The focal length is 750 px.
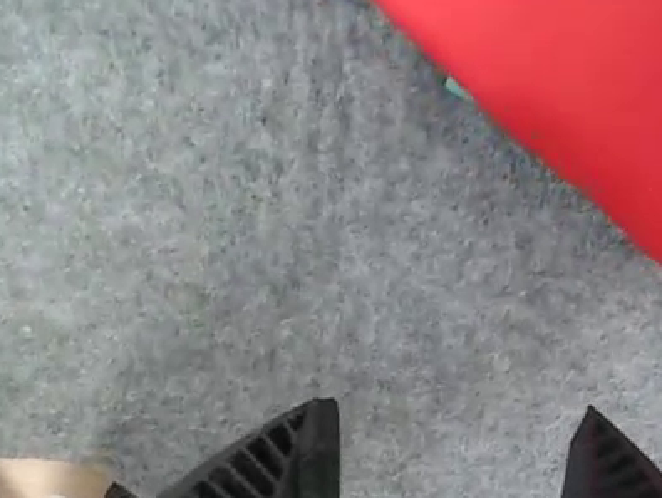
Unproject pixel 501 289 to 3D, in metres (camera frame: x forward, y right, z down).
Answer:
(0.209, 0.048, 0.011)

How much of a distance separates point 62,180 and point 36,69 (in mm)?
27

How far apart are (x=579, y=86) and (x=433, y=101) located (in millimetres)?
55

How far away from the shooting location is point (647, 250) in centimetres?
15.7

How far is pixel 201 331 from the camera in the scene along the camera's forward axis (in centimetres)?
21.4

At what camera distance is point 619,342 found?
214mm

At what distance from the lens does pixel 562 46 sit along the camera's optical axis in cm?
14.4

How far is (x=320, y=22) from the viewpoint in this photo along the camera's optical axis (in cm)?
19.1

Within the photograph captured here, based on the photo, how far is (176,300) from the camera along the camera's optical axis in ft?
0.69

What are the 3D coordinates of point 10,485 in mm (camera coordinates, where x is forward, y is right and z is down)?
(234, -97, 72)

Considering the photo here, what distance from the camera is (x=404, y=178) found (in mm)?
201

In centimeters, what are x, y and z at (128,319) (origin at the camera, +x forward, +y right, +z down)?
(21.3, -5.6, 2.0)

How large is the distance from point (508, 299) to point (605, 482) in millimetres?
111

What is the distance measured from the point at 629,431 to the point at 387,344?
0.08 meters

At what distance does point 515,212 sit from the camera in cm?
20.3

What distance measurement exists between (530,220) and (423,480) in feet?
0.28

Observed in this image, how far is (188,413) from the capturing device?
0.723ft

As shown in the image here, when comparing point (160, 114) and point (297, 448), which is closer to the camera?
point (297, 448)

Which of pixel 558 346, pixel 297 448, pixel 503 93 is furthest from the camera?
pixel 558 346

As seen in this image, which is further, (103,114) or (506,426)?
(506,426)

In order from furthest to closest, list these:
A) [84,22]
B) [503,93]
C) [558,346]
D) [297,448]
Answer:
[558,346]
[84,22]
[503,93]
[297,448]

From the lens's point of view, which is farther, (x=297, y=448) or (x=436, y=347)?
(x=436, y=347)

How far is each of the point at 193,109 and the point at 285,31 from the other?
3.0 centimetres
